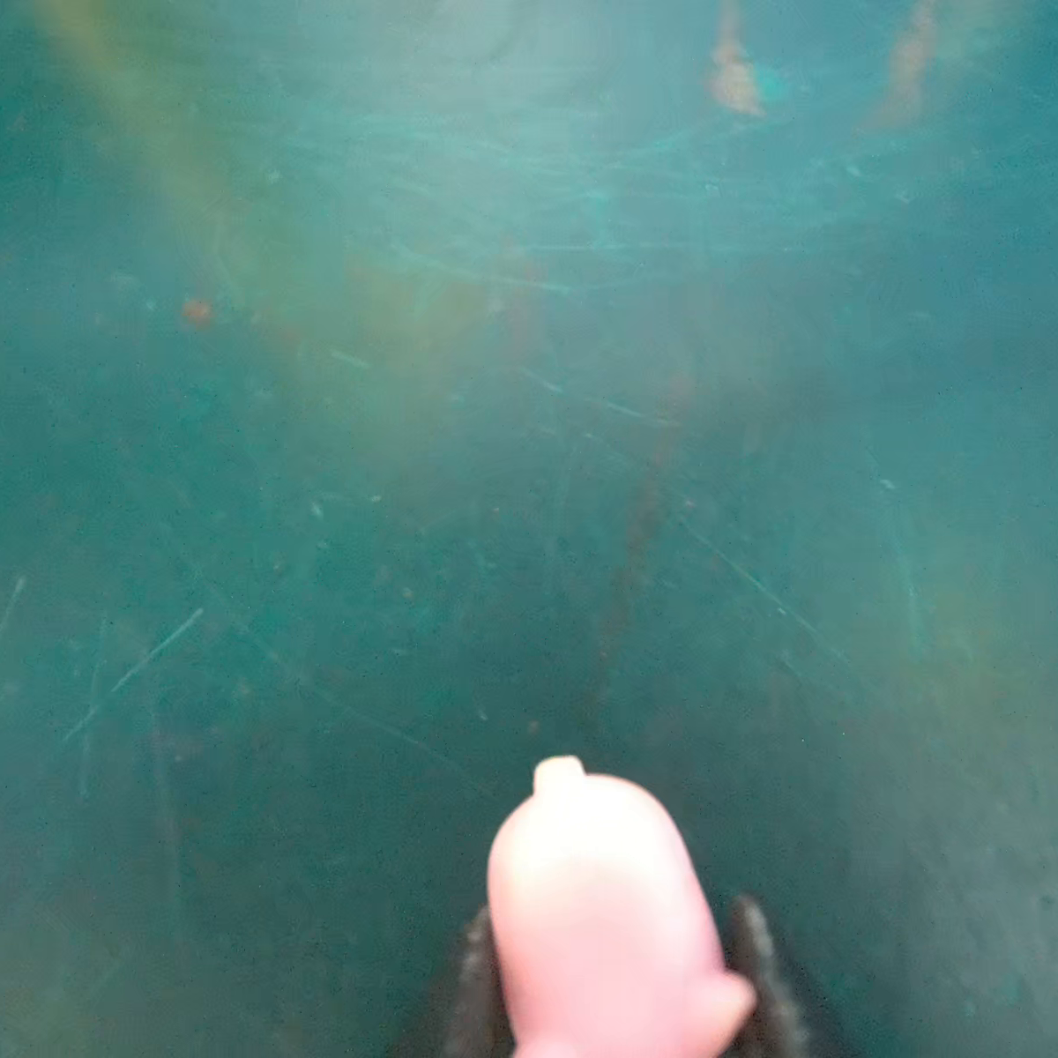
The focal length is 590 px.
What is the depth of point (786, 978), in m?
0.079
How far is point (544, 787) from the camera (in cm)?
8.9
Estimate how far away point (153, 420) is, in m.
0.114
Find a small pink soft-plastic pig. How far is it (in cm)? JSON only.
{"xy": [587, 1004], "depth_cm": 7.3}
